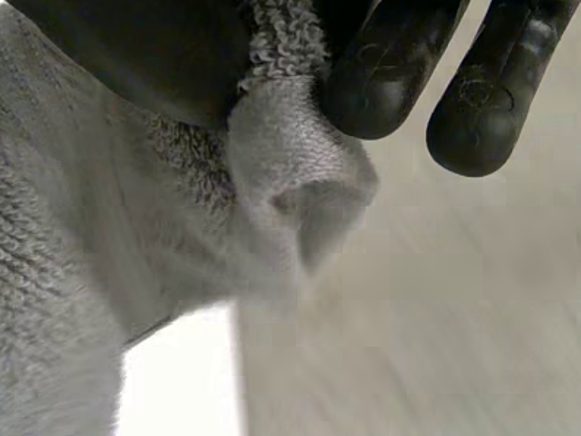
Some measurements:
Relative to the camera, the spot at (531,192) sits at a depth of 56.2 cm.
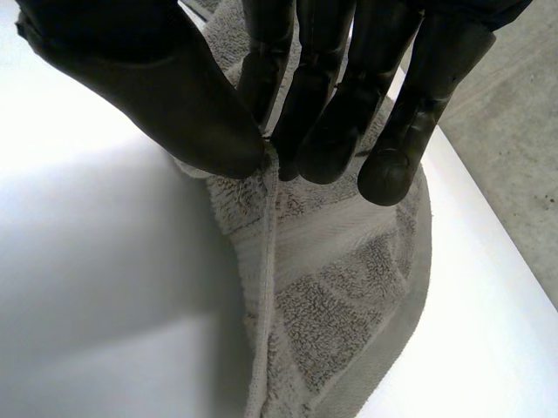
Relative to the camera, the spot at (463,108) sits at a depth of 60.5 cm.
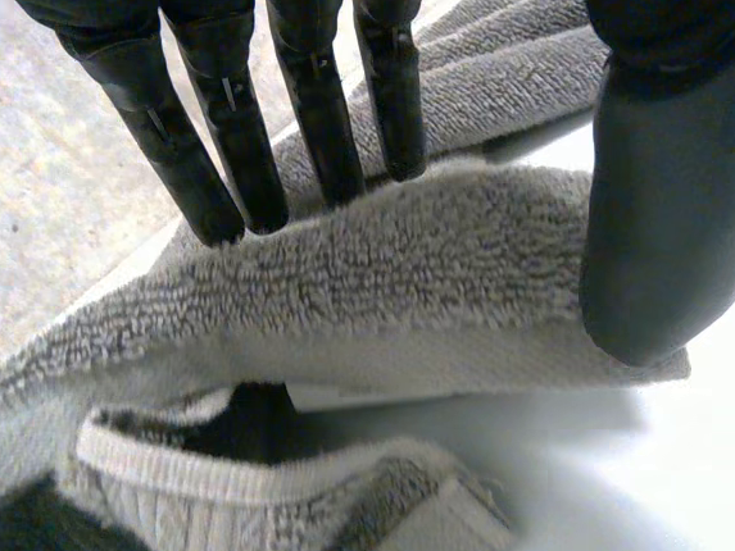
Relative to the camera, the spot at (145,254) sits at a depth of 60.3 cm.
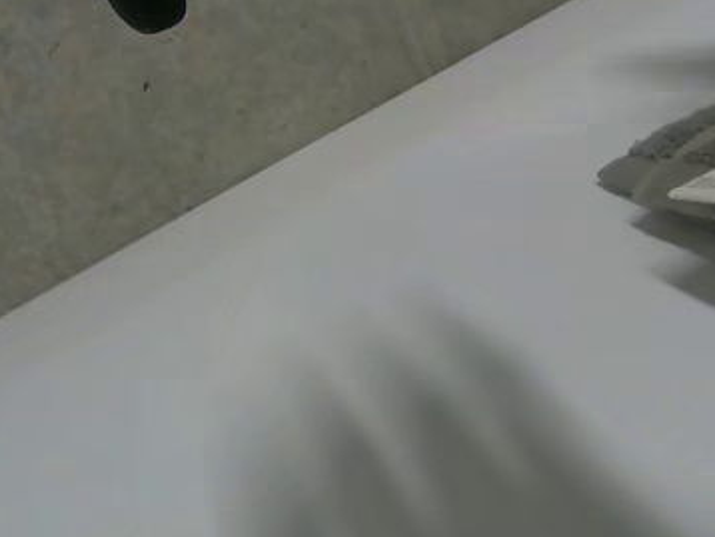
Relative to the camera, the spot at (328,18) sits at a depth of 63.6 cm.
